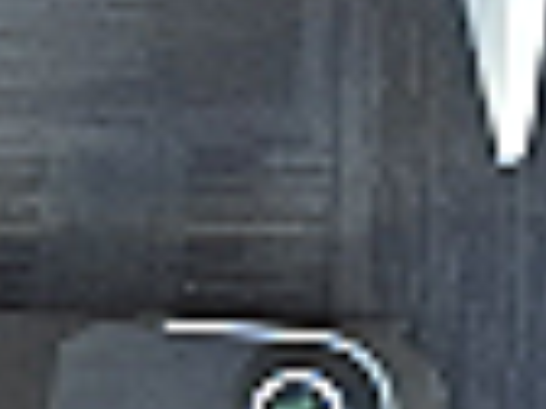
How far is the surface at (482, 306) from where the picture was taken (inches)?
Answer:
Roughly 31.6 in
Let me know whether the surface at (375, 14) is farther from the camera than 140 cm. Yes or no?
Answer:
No
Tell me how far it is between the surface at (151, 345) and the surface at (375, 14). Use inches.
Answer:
Roughly 18.4 in
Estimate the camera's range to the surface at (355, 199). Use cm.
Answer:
Roughly 85.1 cm
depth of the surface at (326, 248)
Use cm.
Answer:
Roughly 84.4 cm
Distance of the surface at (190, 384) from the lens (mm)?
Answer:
Roughly 558 mm
